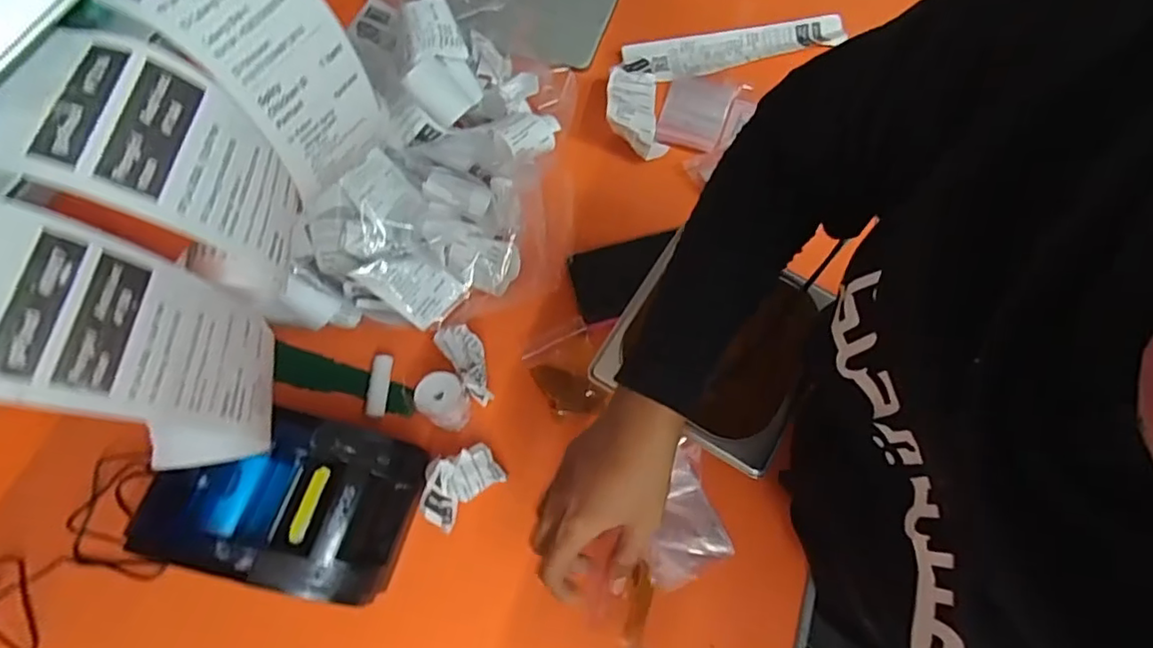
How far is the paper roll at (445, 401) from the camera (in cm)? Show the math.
Edge pixels: (441, 370), (442, 429)
Physical size ≈ 5.3 cm
Size in pixels = √((442 - 441)² + (429 - 370)²) = 59 px
Focal length ≈ 600 px
Depth = focal length · physical size / size in pixels = 600 · 5.3 / 59 = 53.9 cm
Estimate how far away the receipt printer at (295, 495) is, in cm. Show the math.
Edge pixels: (153, 474), (406, 534)
Physical size ≈ 20.9 cm
Size in pixels = √((406 - 153)² + (534 - 474)²) = 260 px
Depth = focal length · physical size / size in pixels = 600 · 20.9 / 260 = 48.2 cm
